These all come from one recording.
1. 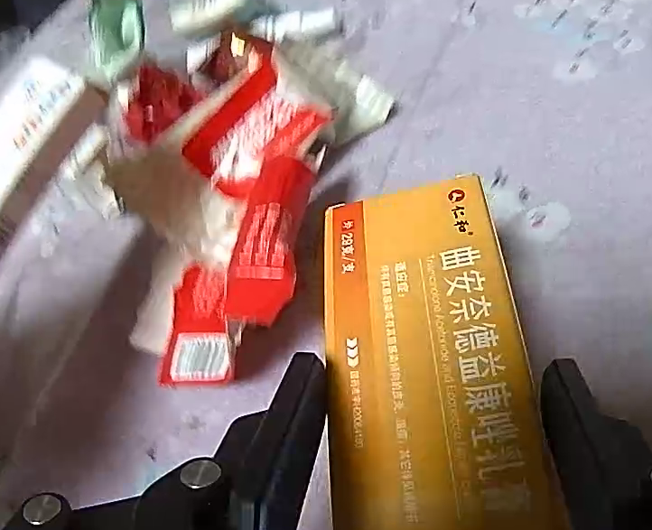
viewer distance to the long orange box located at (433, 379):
115 millimetres
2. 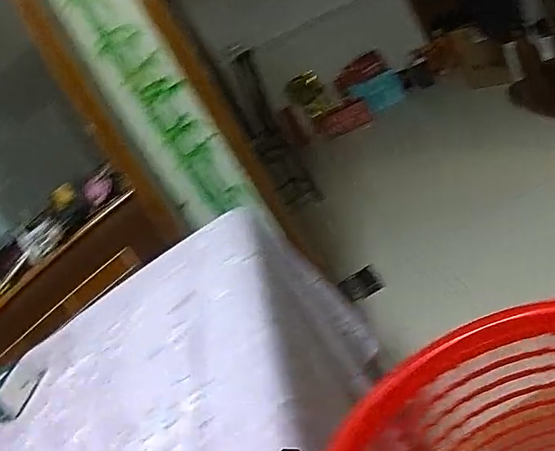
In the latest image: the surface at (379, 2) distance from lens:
4389 millimetres
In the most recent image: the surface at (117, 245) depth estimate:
1259 millimetres
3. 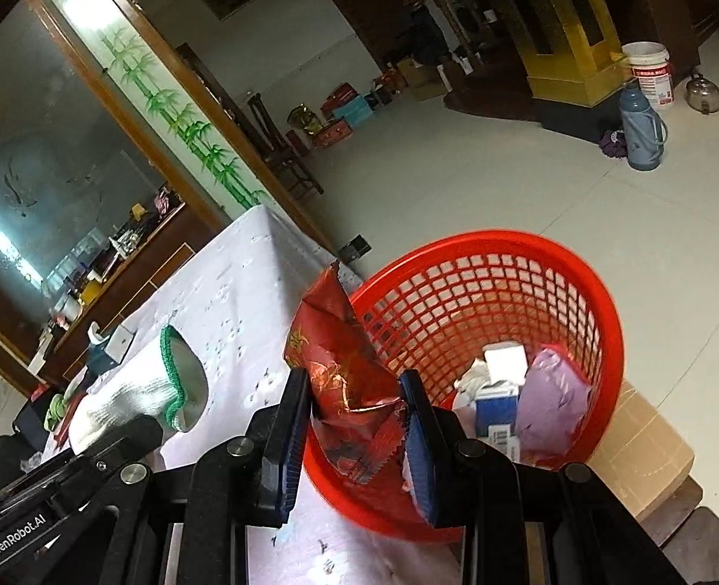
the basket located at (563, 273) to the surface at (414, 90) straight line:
3741 millimetres
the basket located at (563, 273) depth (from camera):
198 millimetres
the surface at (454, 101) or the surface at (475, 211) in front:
The surface at (475, 211)
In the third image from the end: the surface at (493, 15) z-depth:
276 millimetres
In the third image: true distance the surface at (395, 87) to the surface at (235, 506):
4697 millimetres
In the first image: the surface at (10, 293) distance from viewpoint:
296 millimetres
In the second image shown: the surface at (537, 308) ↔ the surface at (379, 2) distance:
4755 millimetres
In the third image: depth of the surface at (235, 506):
62 millimetres
